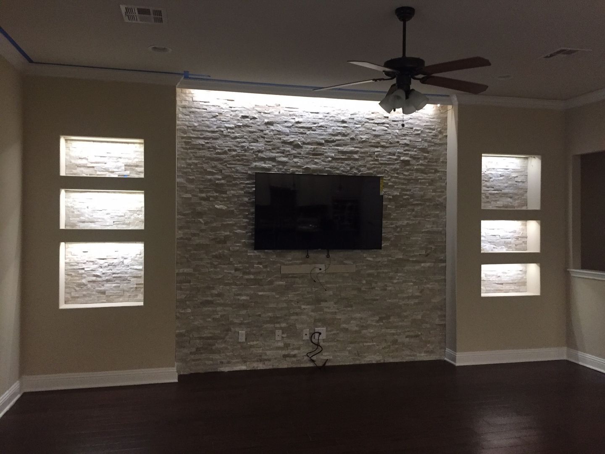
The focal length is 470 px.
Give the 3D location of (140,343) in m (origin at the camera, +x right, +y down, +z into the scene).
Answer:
(-1.53, 1.10, 4.41)

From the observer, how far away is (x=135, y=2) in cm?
292

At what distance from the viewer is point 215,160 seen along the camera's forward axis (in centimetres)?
476

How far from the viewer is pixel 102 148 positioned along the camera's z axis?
4.54m

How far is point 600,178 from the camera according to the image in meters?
5.34

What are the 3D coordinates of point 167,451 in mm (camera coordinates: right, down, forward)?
(-895, 1493, 3098)

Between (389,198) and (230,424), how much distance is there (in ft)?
9.37

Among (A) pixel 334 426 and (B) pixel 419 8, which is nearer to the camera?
(B) pixel 419 8

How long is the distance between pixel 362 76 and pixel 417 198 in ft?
5.11

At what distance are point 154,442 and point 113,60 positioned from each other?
10.2 feet

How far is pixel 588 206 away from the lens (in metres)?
5.36

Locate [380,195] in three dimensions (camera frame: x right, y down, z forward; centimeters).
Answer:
(85, -34, 503)

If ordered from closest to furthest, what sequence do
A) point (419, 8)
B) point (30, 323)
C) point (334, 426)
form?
1. point (419, 8)
2. point (334, 426)
3. point (30, 323)

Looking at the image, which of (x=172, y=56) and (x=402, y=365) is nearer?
(x=172, y=56)

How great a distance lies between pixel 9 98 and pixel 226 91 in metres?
1.88

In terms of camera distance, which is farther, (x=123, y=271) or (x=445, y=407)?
(x=123, y=271)

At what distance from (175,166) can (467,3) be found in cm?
287

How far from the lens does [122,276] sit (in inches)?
180

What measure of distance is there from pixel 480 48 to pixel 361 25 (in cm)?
107

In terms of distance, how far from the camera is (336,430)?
3428 mm

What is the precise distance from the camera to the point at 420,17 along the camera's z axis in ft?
10.1

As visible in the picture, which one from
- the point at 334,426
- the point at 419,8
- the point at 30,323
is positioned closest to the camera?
the point at 419,8

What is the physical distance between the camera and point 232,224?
4793 millimetres
